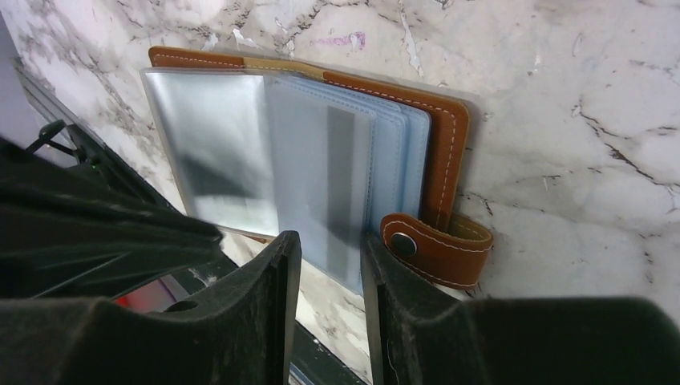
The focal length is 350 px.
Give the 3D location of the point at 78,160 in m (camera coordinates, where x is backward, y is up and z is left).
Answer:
(-0.432, 0.043, 0.330)

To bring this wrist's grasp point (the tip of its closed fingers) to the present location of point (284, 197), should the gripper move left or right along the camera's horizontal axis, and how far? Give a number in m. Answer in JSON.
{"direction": "left", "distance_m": 0.023}

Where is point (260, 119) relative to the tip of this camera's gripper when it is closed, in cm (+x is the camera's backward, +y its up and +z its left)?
(-0.5, 5.2, 3.1)

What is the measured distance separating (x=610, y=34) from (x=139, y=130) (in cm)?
31.6

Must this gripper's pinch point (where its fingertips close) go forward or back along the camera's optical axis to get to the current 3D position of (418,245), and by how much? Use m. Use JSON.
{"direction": "back", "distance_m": 0.032}

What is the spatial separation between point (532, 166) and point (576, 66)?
0.028 meters

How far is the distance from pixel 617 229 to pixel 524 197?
2.4cm

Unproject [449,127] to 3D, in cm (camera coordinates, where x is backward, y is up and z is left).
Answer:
(-10.6, 2.0, -3.3)

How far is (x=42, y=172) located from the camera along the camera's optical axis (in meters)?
0.126

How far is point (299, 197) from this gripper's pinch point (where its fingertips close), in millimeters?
26

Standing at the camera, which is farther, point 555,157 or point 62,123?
point 62,123

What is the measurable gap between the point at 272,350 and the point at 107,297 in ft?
0.355

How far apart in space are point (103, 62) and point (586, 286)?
0.351m

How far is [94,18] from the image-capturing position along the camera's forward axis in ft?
0.844

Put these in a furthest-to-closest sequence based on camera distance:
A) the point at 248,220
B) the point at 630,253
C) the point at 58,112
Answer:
the point at 58,112, the point at 248,220, the point at 630,253

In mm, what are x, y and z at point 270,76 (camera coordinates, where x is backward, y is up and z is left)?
(-143, 48, 29)

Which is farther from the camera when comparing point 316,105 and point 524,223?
point 316,105

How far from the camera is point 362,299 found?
7.24 inches

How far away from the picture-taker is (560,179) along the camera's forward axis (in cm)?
9.7

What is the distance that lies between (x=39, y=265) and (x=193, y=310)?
10.9 centimetres

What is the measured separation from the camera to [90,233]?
0.416ft

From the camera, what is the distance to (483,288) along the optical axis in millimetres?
130

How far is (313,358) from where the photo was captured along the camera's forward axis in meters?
0.255

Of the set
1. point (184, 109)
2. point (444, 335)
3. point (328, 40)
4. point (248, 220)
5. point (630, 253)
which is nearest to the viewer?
point (444, 335)

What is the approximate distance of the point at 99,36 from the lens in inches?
10.46

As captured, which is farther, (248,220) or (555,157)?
(248,220)

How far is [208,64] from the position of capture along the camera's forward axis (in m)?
0.168
